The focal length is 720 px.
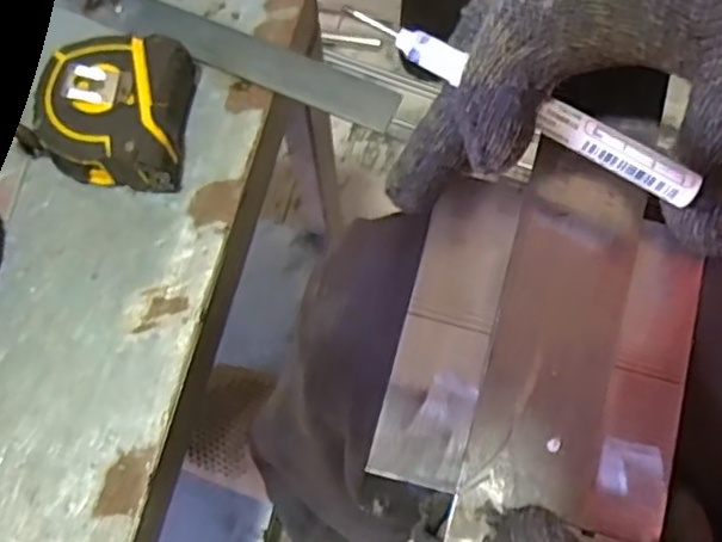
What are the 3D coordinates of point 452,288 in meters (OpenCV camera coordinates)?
(0.033, 0.006, 0.257)

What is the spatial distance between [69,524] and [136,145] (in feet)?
0.559

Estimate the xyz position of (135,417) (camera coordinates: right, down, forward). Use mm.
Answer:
(-102, 66, 325)

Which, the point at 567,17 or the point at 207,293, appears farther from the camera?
the point at 207,293

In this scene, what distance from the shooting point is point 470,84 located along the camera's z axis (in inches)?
8.31

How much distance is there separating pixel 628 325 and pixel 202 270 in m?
0.195

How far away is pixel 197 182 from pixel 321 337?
0.406 ft

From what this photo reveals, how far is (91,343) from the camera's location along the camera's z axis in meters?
0.336

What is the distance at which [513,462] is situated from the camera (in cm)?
24.2

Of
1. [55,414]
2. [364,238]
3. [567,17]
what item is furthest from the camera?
[55,414]

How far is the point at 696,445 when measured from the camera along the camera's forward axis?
10.47 inches

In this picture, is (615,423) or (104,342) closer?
(615,423)

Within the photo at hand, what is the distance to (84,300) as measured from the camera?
1.128 ft

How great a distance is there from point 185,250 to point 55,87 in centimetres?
9.8

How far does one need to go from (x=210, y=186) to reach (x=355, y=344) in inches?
5.11

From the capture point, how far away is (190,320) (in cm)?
34.0

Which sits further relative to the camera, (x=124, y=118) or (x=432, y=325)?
(x=124, y=118)

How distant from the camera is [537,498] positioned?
0.241m

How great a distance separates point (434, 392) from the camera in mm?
246

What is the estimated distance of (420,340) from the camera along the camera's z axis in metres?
0.251

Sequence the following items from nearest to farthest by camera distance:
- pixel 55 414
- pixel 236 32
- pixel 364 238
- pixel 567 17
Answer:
pixel 567 17, pixel 364 238, pixel 55 414, pixel 236 32

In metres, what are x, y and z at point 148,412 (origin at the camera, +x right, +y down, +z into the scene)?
(-0.096, 0.064, 0.326)

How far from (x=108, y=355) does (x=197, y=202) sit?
3.34 inches
